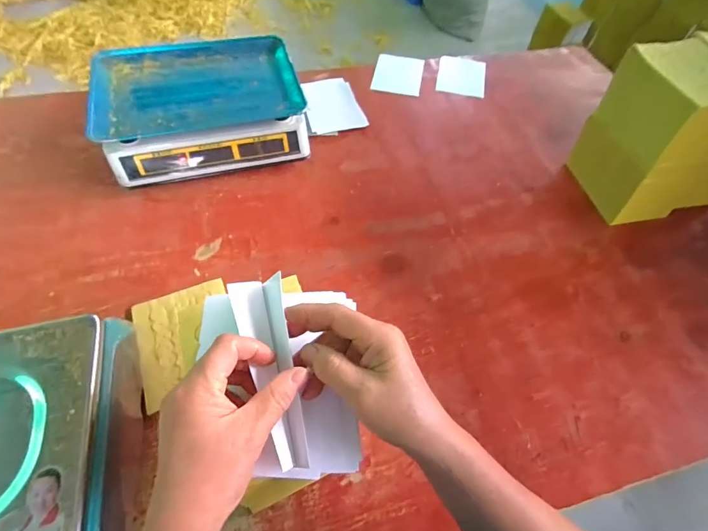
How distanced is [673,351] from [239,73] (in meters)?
0.821

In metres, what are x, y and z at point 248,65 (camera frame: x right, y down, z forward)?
(-0.192, -0.363, 0.676)

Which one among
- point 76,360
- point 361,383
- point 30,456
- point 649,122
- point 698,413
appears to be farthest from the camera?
point 649,122

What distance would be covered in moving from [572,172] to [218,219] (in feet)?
2.167

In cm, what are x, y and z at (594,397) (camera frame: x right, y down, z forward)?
(31.5, 17.4, 47.6)

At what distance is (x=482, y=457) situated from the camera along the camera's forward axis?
0.280 metres

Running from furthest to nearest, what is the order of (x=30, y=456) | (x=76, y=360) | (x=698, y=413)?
(x=698, y=413), (x=76, y=360), (x=30, y=456)

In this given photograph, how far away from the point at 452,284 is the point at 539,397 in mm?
190

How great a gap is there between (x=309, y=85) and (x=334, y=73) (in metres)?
0.100

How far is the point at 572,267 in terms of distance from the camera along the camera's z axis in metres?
0.583

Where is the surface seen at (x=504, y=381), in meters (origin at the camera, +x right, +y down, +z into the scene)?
(0.201, 0.155, 0.487)

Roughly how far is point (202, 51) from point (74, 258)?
0.422m

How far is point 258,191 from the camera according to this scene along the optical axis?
0.652 metres

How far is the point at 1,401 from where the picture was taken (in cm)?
36.1

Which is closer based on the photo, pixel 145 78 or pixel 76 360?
pixel 76 360

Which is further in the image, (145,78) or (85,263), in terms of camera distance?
(145,78)

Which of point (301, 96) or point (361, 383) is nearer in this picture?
point (361, 383)

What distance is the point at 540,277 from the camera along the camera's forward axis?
0.565 metres

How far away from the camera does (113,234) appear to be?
591 mm

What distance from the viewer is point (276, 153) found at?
643 mm

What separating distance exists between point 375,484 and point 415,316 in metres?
0.222

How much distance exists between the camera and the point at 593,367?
0.497 m

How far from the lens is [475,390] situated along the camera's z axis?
0.480 m
